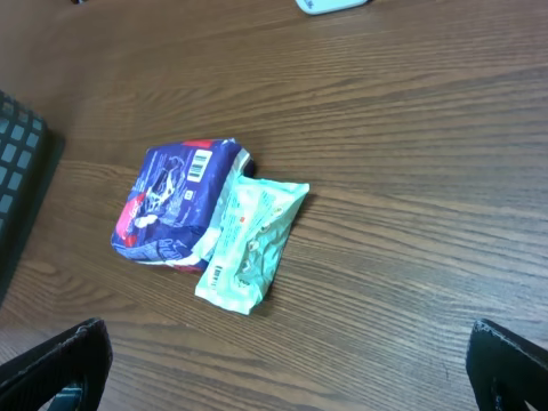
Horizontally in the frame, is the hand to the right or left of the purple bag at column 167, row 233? right
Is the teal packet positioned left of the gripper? yes
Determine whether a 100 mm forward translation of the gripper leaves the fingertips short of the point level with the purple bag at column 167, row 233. yes
